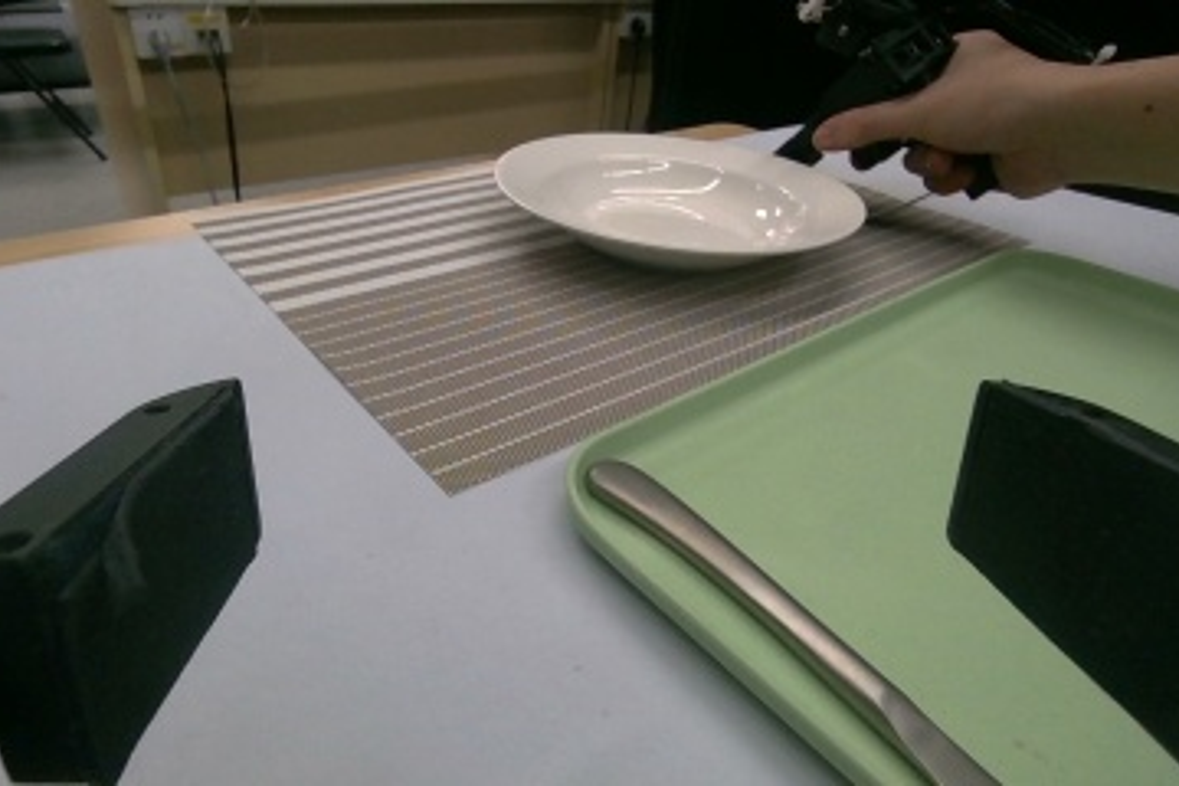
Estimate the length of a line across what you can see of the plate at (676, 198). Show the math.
Real size ≈ 20.0 cm
Edge pixels: (497, 180), (861, 226)
Apparent size = sqrt((861 - 497)^2 + (226 - 180)^2) = 367 px
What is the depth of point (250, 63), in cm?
144.5
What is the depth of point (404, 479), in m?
0.24
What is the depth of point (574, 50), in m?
1.92
